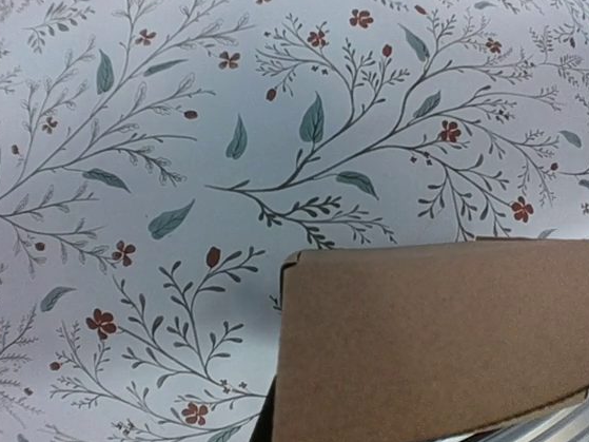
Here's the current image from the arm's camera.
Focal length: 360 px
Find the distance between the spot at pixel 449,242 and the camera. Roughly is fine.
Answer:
21 cm
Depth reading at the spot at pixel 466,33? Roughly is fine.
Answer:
22 cm
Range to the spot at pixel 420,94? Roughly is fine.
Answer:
21 cm
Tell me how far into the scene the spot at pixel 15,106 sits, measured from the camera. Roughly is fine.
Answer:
20 cm
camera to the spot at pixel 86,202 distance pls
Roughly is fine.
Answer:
19 cm
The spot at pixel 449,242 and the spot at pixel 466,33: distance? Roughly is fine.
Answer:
15 cm
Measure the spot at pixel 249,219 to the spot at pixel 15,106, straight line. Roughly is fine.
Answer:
19 cm
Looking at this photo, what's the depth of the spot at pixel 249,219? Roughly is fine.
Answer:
20 cm
